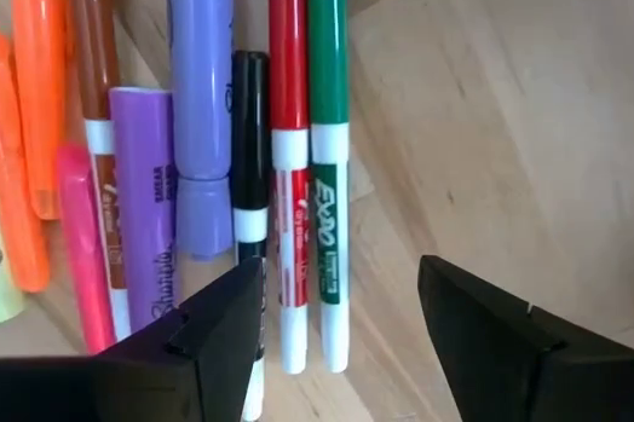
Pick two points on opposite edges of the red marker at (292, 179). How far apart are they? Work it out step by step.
True span ≈ 1.1 cm
Edge pixels: (274, 180), (308, 179)
Apparent span = √((308 - 274)² + (180 - 179)²) = 34 px
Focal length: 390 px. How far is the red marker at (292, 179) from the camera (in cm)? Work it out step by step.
Distance from the camera = focal length × true span / apparent span = 390 × 1.1 / 34 = 12.6 cm
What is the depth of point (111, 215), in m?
0.133
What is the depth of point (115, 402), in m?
0.039
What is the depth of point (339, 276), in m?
0.129
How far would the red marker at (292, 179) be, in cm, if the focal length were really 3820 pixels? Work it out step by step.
Distance from the camera = focal length × true span / apparent span = 3820 × 1.1 / 34 = 123.6 cm
